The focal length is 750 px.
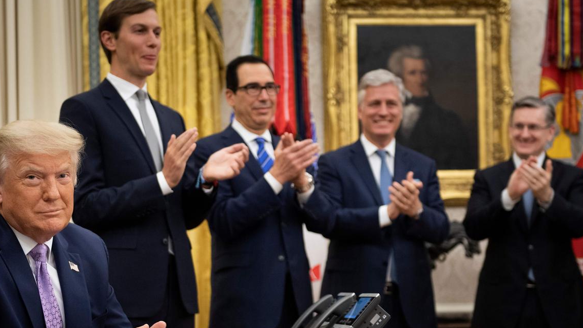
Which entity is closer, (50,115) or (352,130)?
(50,115)

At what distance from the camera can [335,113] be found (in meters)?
5.69

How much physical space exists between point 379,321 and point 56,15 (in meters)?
3.15

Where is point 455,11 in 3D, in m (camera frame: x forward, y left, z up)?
(5.89, -1.29, 1.20)

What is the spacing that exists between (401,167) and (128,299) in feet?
5.07

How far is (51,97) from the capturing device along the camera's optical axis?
4.40 meters

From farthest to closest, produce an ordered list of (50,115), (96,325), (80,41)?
(80,41)
(50,115)
(96,325)

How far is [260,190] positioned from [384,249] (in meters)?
0.70

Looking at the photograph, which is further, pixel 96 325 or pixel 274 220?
pixel 274 220

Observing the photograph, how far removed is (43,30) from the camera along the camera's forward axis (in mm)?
4455

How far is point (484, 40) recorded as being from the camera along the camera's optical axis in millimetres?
5878

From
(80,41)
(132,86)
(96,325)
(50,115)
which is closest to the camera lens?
(96,325)

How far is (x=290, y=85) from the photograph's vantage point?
492 cm

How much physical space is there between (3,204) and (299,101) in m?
3.19

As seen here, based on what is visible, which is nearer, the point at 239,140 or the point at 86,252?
the point at 86,252

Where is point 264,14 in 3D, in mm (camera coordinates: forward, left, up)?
(5029, 184, 1006)

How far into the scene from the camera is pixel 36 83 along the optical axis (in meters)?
4.42

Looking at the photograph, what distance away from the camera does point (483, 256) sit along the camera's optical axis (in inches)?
231

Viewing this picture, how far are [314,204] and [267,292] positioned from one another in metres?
0.45

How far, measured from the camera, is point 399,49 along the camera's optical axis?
5818mm

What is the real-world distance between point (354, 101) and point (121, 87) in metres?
2.91

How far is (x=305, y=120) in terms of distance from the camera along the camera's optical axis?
5056 mm

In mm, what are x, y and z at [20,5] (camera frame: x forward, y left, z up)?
(4271, 1551, 909)
